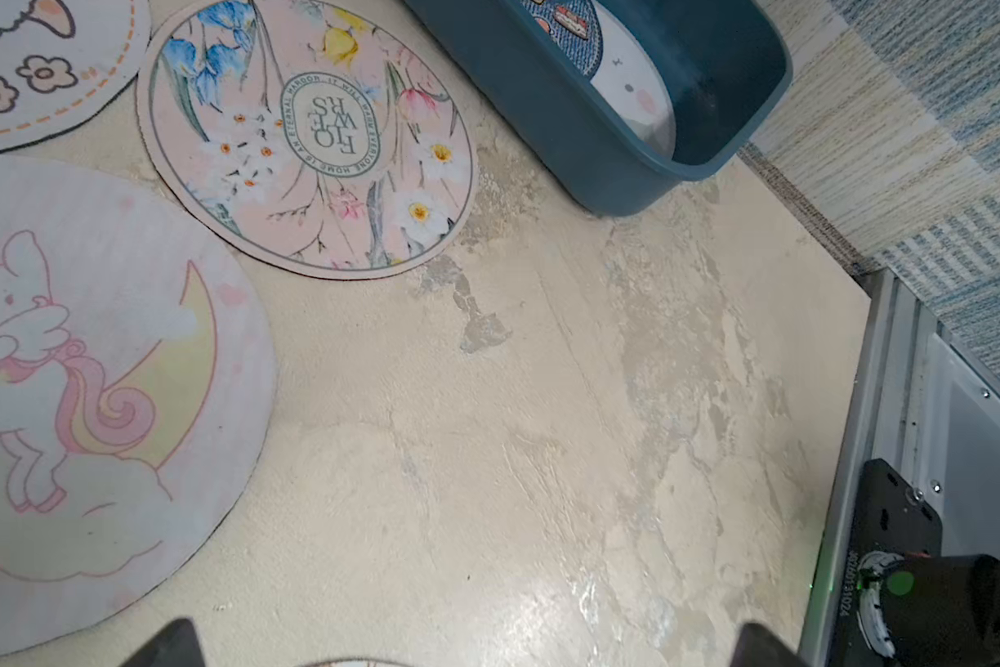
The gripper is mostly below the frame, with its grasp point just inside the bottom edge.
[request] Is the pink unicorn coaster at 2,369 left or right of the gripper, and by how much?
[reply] It comes to 172 millimeters left.
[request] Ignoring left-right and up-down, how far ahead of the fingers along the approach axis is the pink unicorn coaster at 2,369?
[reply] That'd be 110 millimeters.
